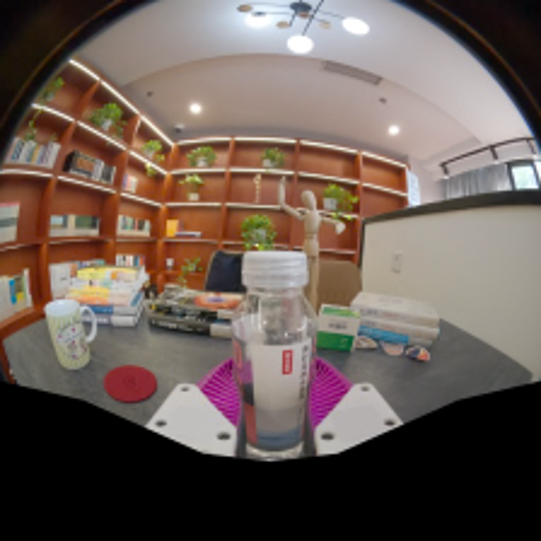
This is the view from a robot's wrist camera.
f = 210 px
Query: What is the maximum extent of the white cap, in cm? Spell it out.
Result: three centimetres
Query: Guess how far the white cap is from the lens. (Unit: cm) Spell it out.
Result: ten centimetres
